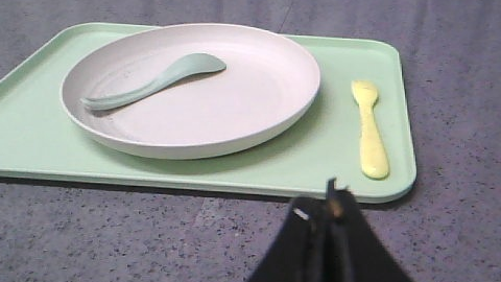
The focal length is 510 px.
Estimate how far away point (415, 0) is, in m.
0.759
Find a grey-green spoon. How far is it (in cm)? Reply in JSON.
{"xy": [156, 80], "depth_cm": 49.1}
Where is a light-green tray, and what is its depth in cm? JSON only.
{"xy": [25, 126], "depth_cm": 44.2}
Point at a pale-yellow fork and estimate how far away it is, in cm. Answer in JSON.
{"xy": [368, 126], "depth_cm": 44.8}
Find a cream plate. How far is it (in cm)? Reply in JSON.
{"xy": [193, 88], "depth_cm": 49.6}
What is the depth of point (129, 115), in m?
0.452
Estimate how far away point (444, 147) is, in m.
0.438
